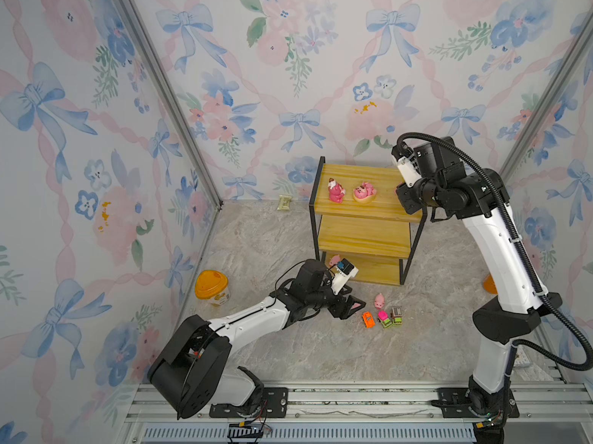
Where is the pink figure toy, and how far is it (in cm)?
(337, 192), 71.7 cm
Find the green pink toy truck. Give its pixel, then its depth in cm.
(382, 316), 88.0 cm
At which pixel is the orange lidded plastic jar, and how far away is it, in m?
(211, 285), 0.853 m
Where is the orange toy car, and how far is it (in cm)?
(368, 321), 87.9 cm
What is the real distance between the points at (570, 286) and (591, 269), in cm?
9.1
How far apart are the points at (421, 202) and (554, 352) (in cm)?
73.1
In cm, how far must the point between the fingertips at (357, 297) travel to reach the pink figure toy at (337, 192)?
31.8
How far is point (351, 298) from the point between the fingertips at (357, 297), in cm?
9.3
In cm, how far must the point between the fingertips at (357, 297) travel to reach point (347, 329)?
13.0
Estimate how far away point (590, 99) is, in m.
0.772
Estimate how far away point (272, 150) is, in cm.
106.1
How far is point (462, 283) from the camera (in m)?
0.981
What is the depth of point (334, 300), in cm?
74.8
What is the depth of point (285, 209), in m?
1.192
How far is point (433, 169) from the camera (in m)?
0.509
